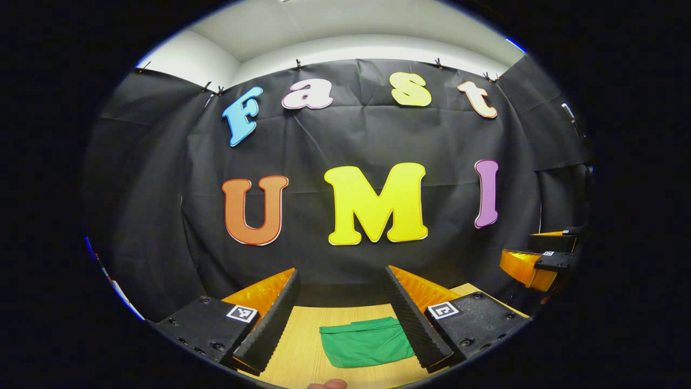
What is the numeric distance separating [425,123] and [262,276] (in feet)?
2.691

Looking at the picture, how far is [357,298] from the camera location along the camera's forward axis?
0.515 meters

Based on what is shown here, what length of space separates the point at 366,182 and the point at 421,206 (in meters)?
0.189

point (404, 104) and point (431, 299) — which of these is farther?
point (404, 104)

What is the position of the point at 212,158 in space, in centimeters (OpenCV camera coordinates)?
(-51.9, -17.3, 52.4)

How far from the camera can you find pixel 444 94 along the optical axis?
0.446 metres

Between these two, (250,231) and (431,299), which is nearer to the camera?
(431,299)

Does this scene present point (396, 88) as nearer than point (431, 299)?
No

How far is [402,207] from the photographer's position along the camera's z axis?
0.486 m

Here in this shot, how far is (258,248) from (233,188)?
252 mm

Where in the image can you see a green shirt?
[364,341]

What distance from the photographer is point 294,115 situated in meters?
0.515

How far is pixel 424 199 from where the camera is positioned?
481 mm

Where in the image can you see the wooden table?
[302, 346]

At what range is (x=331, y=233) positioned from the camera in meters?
0.511

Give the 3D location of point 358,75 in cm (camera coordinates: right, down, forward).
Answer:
(5.4, -50.2, 48.7)

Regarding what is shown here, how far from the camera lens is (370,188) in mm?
486

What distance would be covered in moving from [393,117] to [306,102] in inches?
11.75

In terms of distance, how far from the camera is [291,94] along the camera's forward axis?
51.1 centimetres
